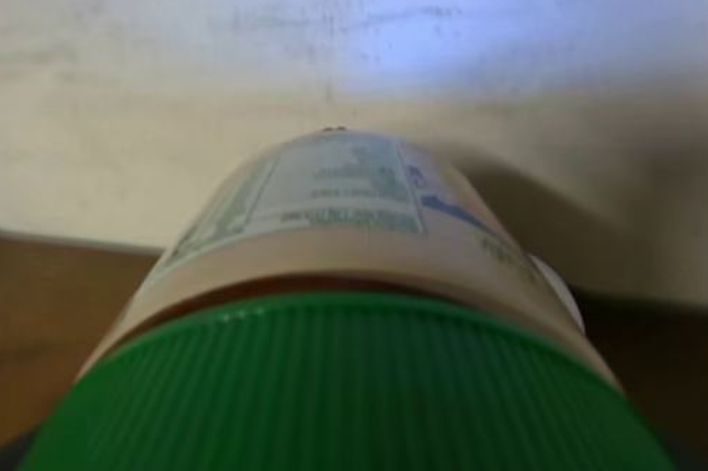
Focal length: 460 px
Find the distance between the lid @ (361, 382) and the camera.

Looking through the camera, the lid @ (361, 382) is about 4.5 centimetres away.

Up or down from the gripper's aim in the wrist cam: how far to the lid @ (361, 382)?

The vertical component of the lid @ (361, 382)'s offset from the gripper axis, in the wrist image, is 3.7 centimetres up.

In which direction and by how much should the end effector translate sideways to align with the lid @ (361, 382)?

The lateral move that lines the hand up with the lid @ (361, 382) is 0.3 centimetres right.

